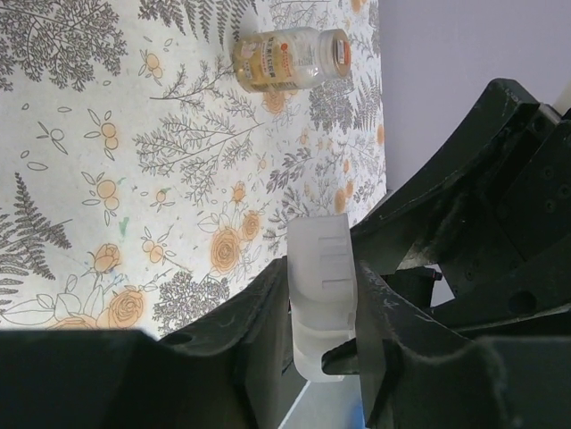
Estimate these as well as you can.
What's the physical length of the container at (x=288, y=60)?
A. 17 cm
B. 10 cm
C. 28 cm
B
Let me know the depth of the container at (x=288, y=60).
A. 32 cm
B. 67 cm
A
